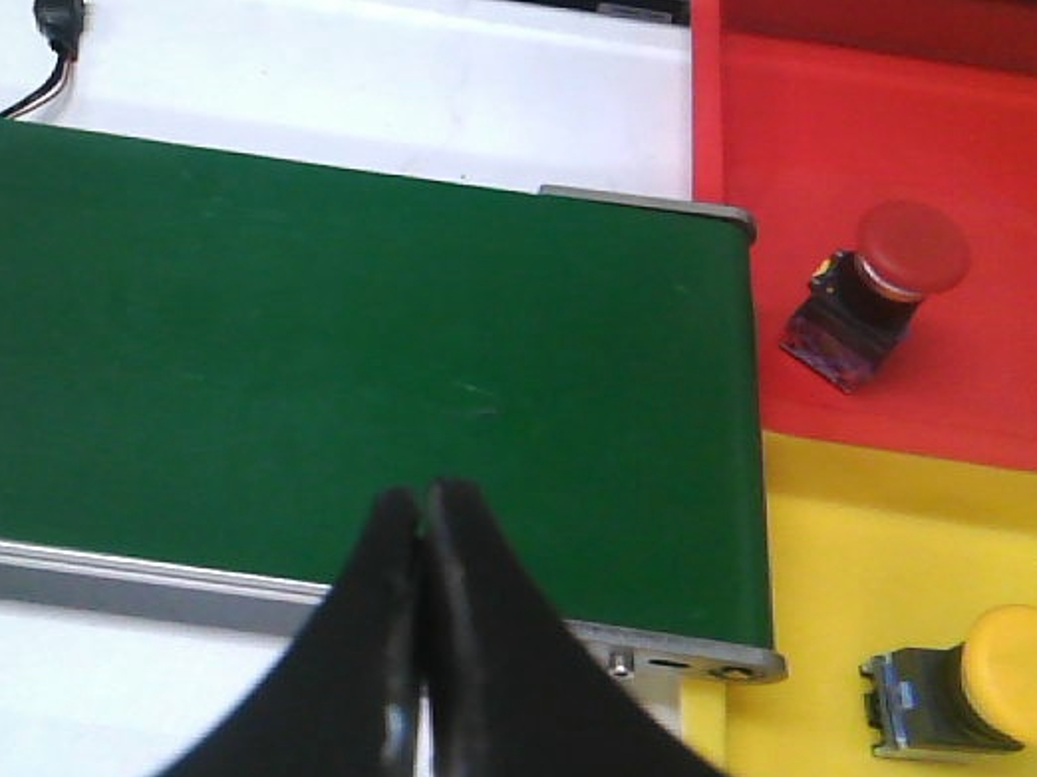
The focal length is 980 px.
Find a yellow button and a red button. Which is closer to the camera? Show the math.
Yellow button: pixel (1014, 650), depth ≈ 26.9 cm
Red button: pixel (912, 247), depth ≈ 33.9 cm
Compare the depths: 26.9 < 33.9
Answer: yellow button
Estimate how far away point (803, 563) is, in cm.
35.3
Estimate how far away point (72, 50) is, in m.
0.452
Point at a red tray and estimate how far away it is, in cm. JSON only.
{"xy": [855, 90], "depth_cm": 48.2}
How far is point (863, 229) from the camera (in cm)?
34.5
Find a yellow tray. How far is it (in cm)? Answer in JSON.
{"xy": [894, 545], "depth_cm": 35.8}
